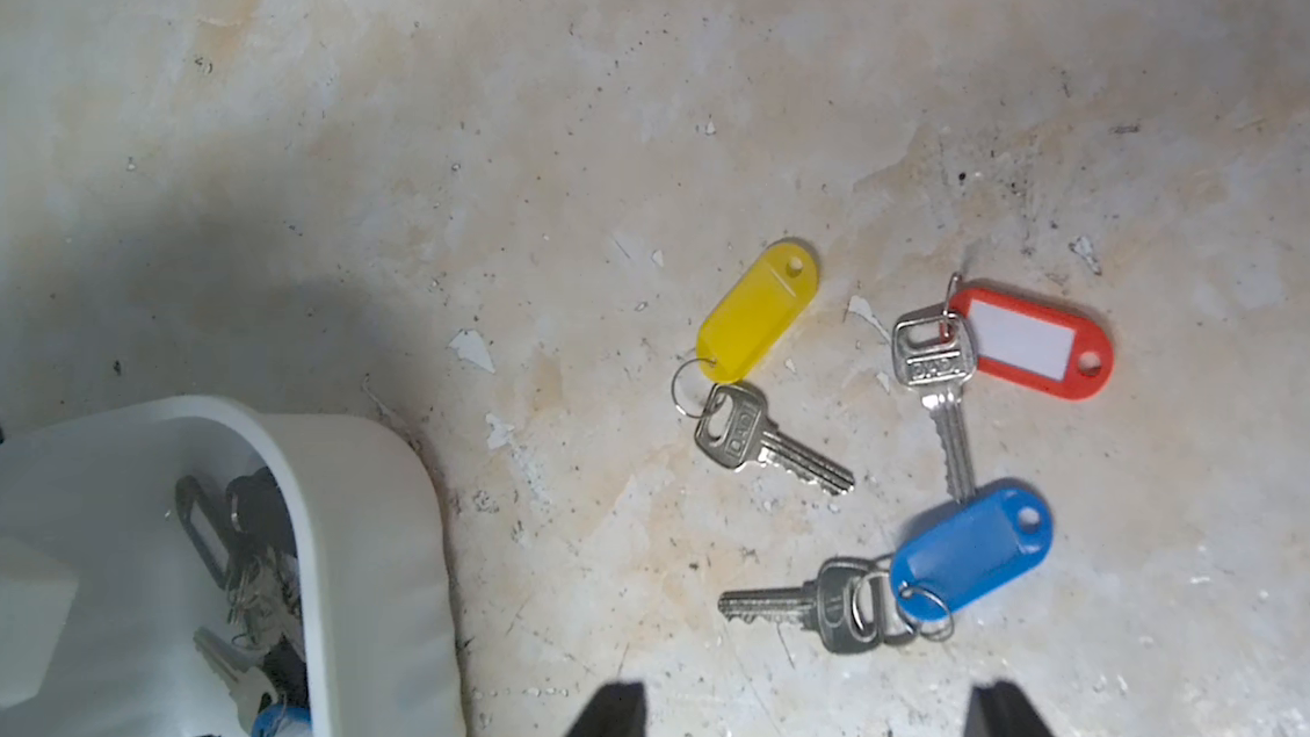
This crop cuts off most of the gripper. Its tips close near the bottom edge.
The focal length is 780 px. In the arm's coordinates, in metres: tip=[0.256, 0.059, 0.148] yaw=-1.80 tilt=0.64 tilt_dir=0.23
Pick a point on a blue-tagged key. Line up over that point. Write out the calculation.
Blue-tagged key: at (985, 543)
Where the gripper would land: (925, 526)
Error right in the picture ~ 0.016 m
Error up in the picture ~ -0.003 m
Picture right, in the arm's axes = (cos(yaw), sin(yaw)) = (cos(-1.80), sin(-1.80)) = (-0.227, -0.974)
Picture up, in the arm's axes = (-sin(yaw), cos(yaw)) = (0.974, -0.227)
Move = error right * picture right + error up * picture up = 0.016 * (-0.227, -0.974) + (-0.003) * (0.974, -0.227) = (-0.007, -0.015) m
New position = tip + move = (0.256, 0.059) + (-0.007, -0.015) = (0.249, 0.044) m
Length of the move = sqrt((-0.007)**2 + (-0.015)**2) = 0.017 m
Lined up to begin with (within 0.02 m)? 0.017 < 0.02, so yes
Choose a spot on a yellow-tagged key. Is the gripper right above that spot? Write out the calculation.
Yellow-tagged key: at (768, 296)
Where the gripper would land: (925, 526)
Error right in the picture ~ -0.048 m
Error up in the picture ~ 0.063 m
Picture right, in the arm's axes = (cos(yaw), sin(yaw)) = (cos(-1.80), sin(-1.80)) = (-0.227, -0.974)
Picture up, in the arm's axes = (-sin(yaw), cos(yaw)) = (0.974, -0.227)
Move = error right * picture right + error up * picture up = -0.048 * (-0.227, -0.974) + 0.063 * (0.974, -0.227) = (0.072, 0.032) m
New position = tip + move = (0.256, 0.059) + (0.072, 0.032) = (0.328, 0.091) m
Length of the move = sqrt(0.072**2 + 0.032**2) = 0.079 m
Lined up (within 0.02 m)? 0.079 >= 0.02, so no
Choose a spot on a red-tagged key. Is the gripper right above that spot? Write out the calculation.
Red-tagged key: at (1047, 345)
Where the gripper would land: (925, 526)
Error right in the picture ~ 0.034 m
Error up in the picture ~ 0.048 m
Picture right, in the arm's axes = (cos(yaw), sin(yaw)) = (cos(-1.80), sin(-1.80)) = (-0.227, -0.974)
Picture up, in the arm's axes = (-sin(yaw), cos(yaw)) = (0.974, -0.227)
Move = error right * picture right + error up * picture up = 0.034 * (-0.227, -0.974) + 0.048 * (0.974, -0.227) = (0.039, -0.044) m
New position = tip + move = (0.256, 0.059) + (0.039, -0.044) = (0.295, 0.015) m
Length of the move = sqrt(0.039**2 + (-0.044)**2) = 0.059 m
Lined up (within 0.02 m)? 0.059 >= 0.02, so no
